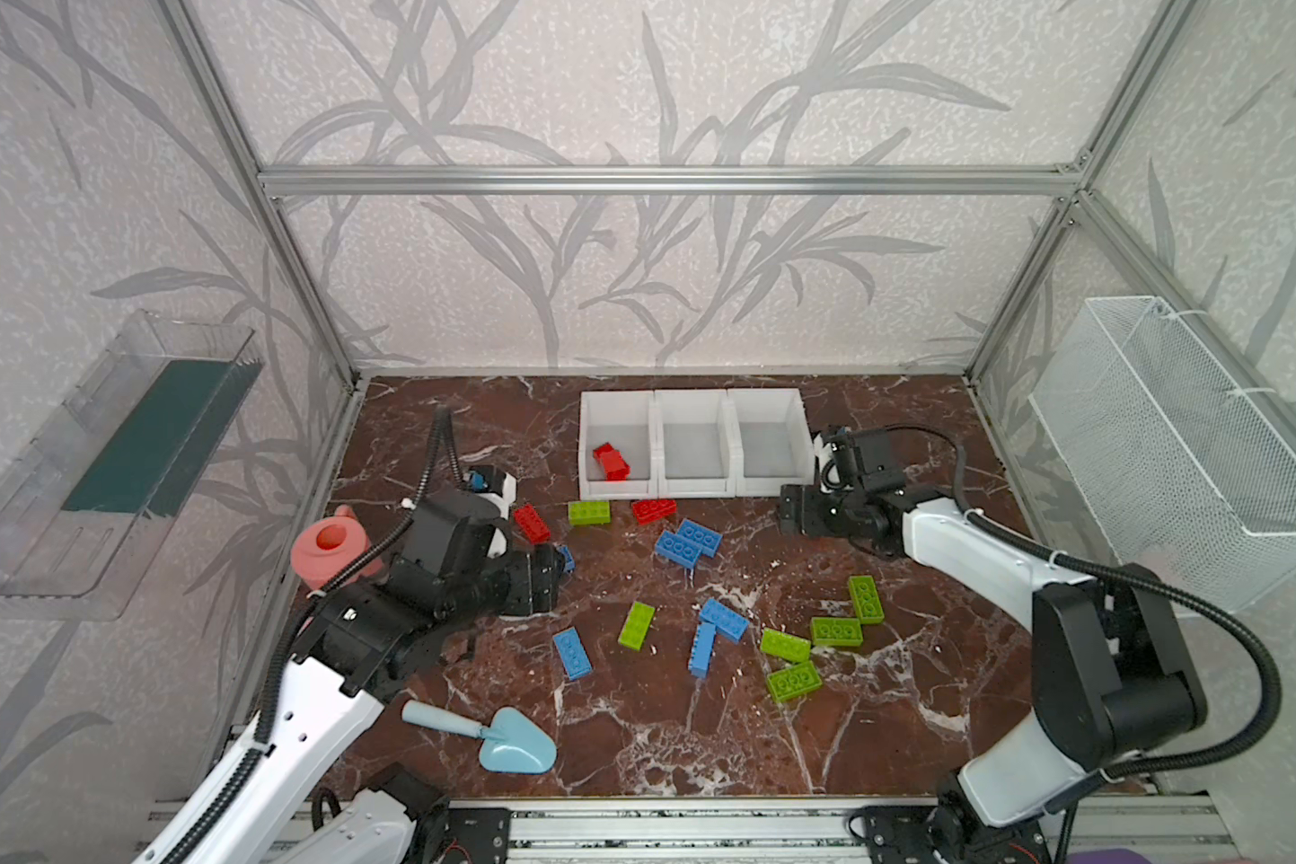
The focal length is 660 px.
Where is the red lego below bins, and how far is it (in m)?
(649, 512), 1.021 m
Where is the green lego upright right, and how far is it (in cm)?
(869, 611), 91.6 cm
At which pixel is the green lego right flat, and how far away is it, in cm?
(825, 630), 89.6 cm
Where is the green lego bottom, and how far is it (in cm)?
(784, 685), 85.3 cm
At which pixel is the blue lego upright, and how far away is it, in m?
(703, 652), 0.871 m
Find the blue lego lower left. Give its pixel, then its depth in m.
(569, 648), 0.898 m
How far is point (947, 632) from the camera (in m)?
0.915
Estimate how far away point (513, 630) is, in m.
0.916
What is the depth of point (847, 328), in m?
1.209
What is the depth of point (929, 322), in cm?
120.0
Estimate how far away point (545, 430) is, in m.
1.149
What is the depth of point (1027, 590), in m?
0.515
